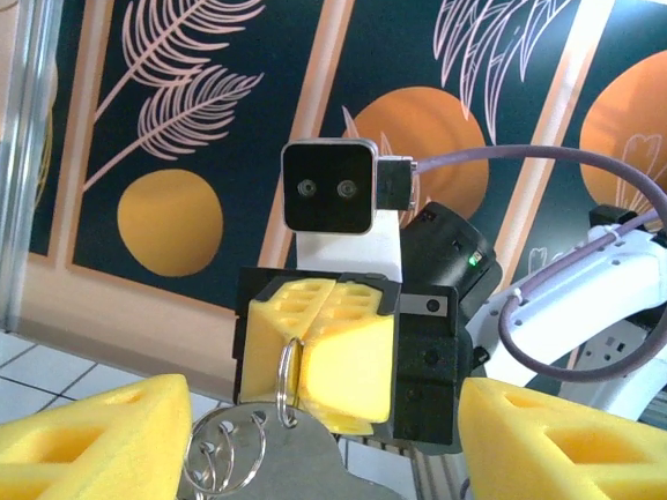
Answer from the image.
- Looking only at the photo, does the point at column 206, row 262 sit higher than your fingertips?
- Yes
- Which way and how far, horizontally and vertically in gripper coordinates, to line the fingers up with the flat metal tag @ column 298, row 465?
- Left 0.3 in, down 1.3 in
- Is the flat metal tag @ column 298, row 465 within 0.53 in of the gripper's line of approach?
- No
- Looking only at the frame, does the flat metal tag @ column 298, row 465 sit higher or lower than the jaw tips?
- Lower
